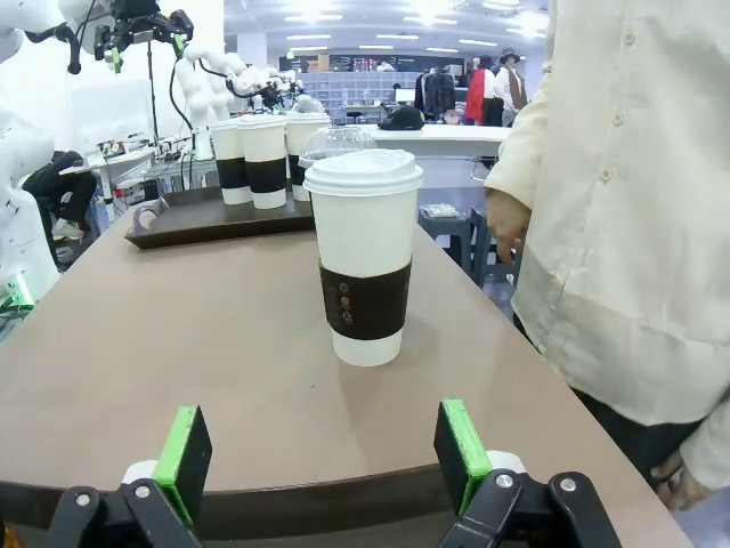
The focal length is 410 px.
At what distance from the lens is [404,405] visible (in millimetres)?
302

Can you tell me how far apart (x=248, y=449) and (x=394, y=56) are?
6.350m

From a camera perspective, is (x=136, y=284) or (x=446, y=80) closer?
(x=136, y=284)

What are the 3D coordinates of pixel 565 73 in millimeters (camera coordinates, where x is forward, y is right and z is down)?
(405, 236, -249)

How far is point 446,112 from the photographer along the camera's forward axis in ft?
21.310

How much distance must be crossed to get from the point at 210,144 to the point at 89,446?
7.774 feet

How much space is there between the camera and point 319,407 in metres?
0.303

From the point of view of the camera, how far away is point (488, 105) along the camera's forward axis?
198.36 inches

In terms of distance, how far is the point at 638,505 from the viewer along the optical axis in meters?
0.196

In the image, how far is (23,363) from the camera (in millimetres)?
334

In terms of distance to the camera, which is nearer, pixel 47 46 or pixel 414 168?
pixel 414 168

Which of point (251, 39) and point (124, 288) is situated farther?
point (251, 39)

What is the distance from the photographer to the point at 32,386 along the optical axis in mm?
304

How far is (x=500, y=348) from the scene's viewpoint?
1.189 feet

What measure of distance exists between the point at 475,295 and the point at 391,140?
4.961 feet

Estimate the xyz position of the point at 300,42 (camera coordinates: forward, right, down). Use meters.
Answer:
(5.202, -0.937, -3.474)

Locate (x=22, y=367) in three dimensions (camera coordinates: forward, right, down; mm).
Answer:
(329, -372, 90)

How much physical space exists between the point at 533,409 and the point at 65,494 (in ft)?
0.987

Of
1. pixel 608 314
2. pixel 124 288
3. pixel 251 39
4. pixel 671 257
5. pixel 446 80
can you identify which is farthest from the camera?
pixel 446 80

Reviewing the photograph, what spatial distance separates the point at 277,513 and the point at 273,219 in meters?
0.498

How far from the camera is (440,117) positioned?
639.2cm

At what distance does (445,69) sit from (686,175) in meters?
6.441

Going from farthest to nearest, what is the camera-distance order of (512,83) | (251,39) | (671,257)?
(251,39) → (512,83) → (671,257)
